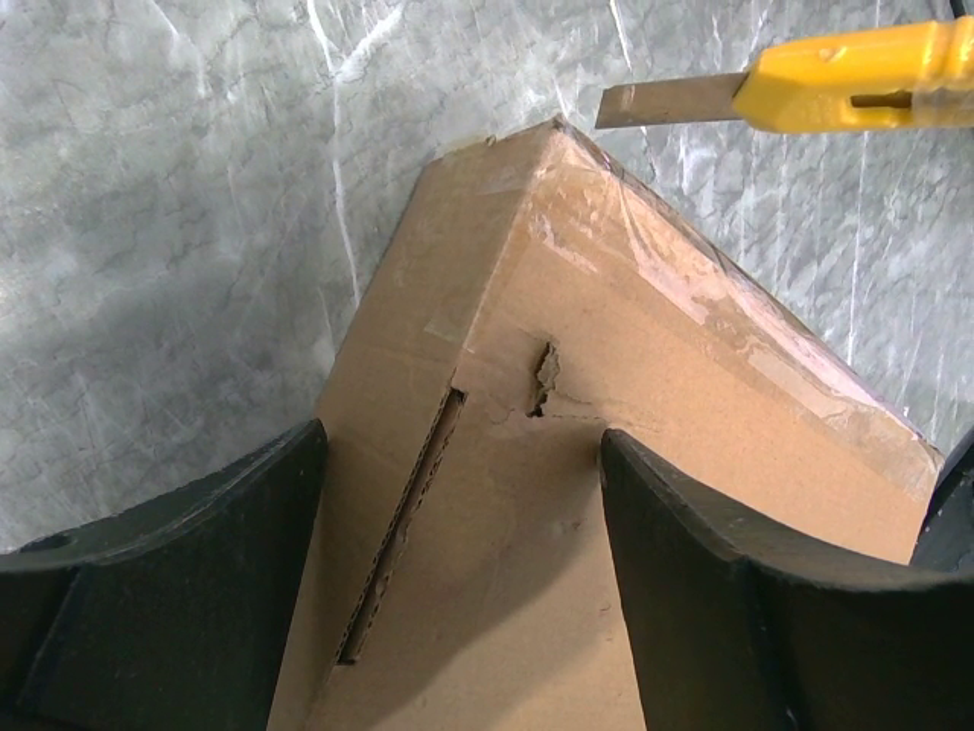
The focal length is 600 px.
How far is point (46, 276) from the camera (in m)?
0.134
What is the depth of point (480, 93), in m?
0.187
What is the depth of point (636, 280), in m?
0.145
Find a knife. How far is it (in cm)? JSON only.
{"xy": [853, 76], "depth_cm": 8.8}
